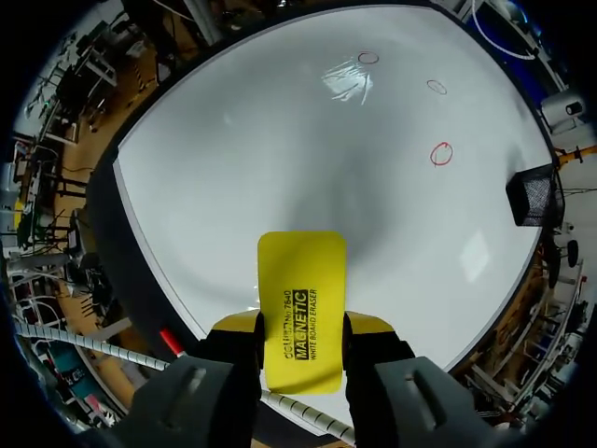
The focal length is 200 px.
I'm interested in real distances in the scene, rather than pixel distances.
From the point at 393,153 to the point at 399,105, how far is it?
69 mm

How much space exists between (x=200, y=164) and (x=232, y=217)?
7.3cm

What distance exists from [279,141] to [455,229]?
21.8 cm

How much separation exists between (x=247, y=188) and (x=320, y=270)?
0.408 ft

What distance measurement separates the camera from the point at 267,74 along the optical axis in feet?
0.603

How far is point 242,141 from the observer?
184 millimetres

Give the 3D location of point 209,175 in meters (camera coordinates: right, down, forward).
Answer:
(-0.099, -0.056, 0.185)

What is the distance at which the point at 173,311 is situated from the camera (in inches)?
7.44

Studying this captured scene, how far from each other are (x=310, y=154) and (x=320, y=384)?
187 mm

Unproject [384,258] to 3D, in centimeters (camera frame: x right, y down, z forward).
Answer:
(8.0, 2.9, 18.0)

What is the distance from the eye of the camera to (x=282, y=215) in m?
0.183

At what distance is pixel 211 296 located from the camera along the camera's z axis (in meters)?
0.185

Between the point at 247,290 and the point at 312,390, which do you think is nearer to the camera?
the point at 312,390

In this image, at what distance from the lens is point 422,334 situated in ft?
0.582

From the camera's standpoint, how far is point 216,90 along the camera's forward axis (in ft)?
0.610

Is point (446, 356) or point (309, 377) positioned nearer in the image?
point (309, 377)

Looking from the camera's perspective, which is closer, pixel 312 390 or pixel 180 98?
pixel 312 390

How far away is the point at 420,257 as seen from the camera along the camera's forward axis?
0.585 feet

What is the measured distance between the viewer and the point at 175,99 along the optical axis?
0.188 metres

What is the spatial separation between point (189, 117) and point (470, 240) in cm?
37.8

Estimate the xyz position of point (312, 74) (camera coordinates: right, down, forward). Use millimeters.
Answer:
(12, -184, 182)
